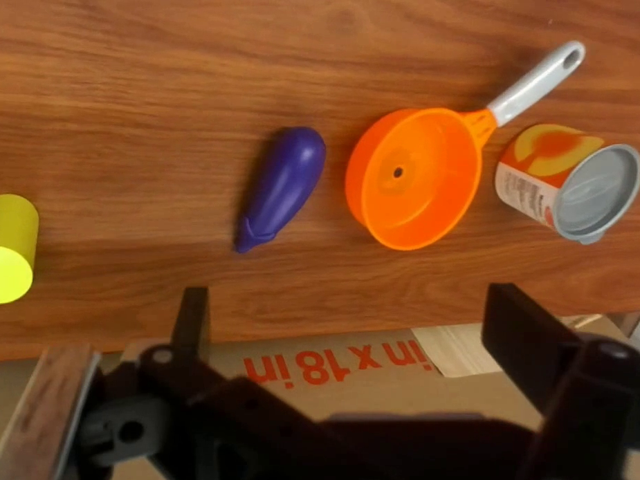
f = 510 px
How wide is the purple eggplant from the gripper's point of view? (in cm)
about 2.9 centimeters
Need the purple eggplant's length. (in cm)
about 7.3 centimeters
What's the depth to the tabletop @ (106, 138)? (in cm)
about 27.2 centimeters
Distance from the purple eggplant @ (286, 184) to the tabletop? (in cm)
about 10.0 centimeters
